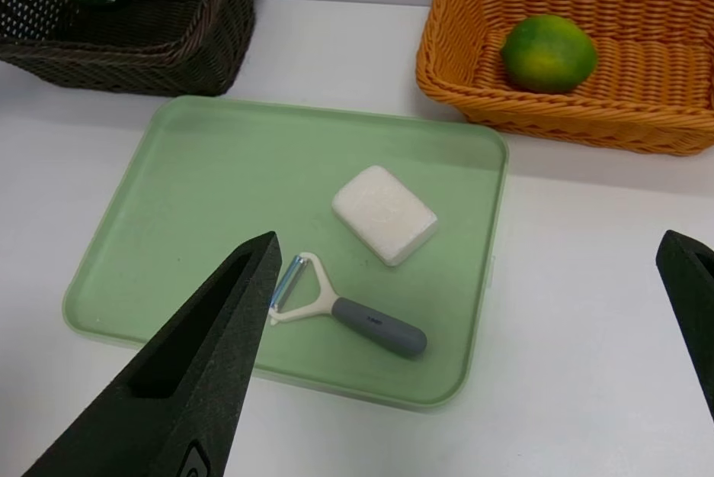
Question: Measure the width of the white soap-like block from the image. I need it in centimeters. Leave out the unit.
Answer: 6.1

Question: In the real world, how wide is the green fruit? I need it in centimeters. Leave out the unit.
Answer: 7.6

Question: Estimate depth: the green fruit. I need it in centimeters. Leave out the unit.
Answer: 42.4

Question: From where the camera stands, is the green tray or the peeler closer?
Answer: peeler

